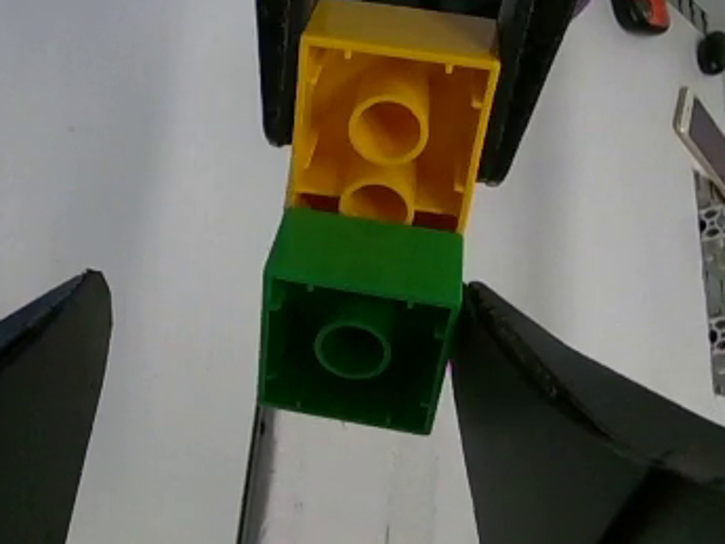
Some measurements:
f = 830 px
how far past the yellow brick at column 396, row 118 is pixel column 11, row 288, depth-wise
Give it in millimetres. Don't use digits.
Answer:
Two hundred thirty millimetres
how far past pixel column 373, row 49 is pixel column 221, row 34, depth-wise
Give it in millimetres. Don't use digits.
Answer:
Three hundred sixty millimetres
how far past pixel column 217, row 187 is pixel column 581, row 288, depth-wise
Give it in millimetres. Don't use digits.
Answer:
Two hundred forty-four millimetres
